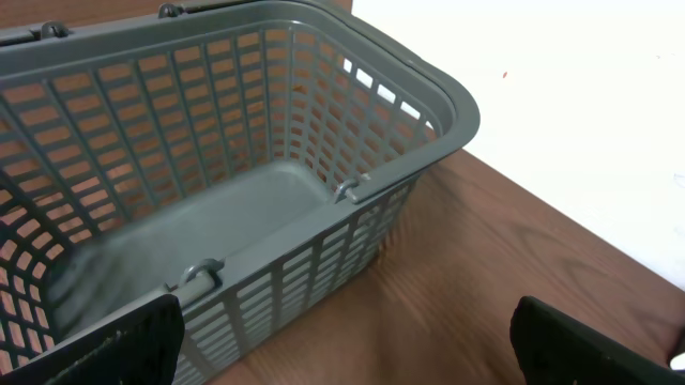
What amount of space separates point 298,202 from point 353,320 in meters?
0.192

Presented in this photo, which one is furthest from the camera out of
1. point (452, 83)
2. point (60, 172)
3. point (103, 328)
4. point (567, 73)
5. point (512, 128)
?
point (512, 128)

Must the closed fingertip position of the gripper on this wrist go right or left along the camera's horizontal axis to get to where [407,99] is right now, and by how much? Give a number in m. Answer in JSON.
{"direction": "right", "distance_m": 0.063}

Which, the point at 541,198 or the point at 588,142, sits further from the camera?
the point at 541,198

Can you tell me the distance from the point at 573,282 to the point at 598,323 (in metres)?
0.062

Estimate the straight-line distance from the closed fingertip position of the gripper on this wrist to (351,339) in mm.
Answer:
360

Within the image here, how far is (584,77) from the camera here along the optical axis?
0.492 metres

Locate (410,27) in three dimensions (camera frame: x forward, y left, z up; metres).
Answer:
(0.643, -0.121, 0.309)

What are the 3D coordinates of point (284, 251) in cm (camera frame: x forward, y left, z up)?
(20.1, 3.5, -3.4)

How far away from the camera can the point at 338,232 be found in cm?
28.6

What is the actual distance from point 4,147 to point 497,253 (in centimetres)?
60.6

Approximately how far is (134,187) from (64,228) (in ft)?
0.298

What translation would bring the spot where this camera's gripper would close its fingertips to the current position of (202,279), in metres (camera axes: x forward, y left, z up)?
(0.078, 0.070, -0.009)

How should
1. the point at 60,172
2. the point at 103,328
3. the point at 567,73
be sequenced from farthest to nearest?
the point at 567,73
the point at 60,172
the point at 103,328

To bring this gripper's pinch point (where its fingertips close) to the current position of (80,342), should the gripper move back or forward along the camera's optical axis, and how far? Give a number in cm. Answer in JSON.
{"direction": "back", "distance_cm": 2.9}

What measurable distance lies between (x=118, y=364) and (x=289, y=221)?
17.23 inches

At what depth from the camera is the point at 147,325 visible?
0.082 metres

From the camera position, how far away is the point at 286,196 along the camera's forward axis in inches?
21.11

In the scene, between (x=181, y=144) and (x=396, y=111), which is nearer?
(x=396, y=111)

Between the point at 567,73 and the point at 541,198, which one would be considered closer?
the point at 567,73

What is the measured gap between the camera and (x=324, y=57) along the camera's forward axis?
1.371 feet

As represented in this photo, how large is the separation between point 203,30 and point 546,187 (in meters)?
0.584

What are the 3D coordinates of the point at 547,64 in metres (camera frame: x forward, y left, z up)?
(0.517, -0.304, 0.193)

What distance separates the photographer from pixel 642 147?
0.486 metres

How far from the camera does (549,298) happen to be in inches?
19.49

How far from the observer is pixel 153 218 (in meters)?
0.471

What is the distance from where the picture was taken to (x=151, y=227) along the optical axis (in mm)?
469
